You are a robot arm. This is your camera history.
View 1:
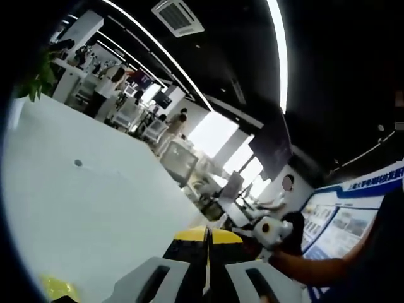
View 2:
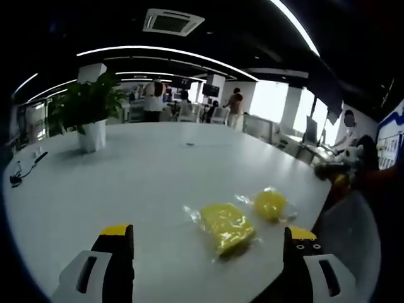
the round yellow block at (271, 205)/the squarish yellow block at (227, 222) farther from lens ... round yellow block
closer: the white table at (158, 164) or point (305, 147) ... white table at (158, 164)
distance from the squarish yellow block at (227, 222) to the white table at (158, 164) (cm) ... 30
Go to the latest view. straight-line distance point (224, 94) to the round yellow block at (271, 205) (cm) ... 678
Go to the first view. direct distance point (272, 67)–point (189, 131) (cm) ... 423
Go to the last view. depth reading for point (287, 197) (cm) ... 37
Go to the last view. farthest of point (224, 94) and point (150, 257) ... point (224, 94)
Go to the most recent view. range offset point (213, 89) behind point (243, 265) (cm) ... 318
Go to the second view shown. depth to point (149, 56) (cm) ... 336
